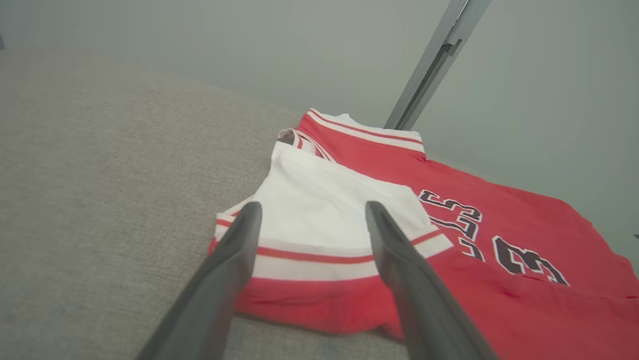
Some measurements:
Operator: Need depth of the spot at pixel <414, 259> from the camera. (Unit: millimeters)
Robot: 76 mm
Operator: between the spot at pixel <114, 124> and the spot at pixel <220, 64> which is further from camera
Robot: the spot at pixel <220, 64>
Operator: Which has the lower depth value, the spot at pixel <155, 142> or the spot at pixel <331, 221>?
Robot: the spot at pixel <331, 221>
